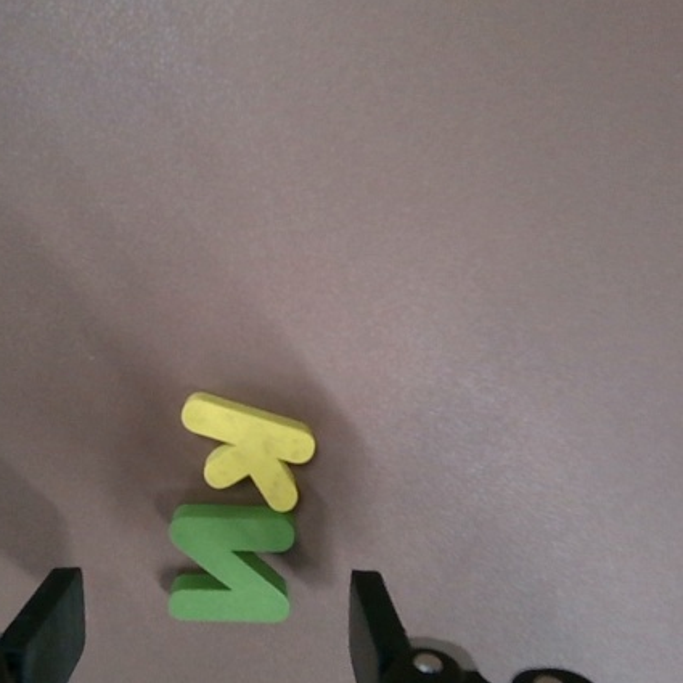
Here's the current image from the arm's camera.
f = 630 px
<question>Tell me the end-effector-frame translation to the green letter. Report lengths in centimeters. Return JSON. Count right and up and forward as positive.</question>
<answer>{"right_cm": 0.7, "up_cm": 0.9, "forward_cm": -0.2}</answer>
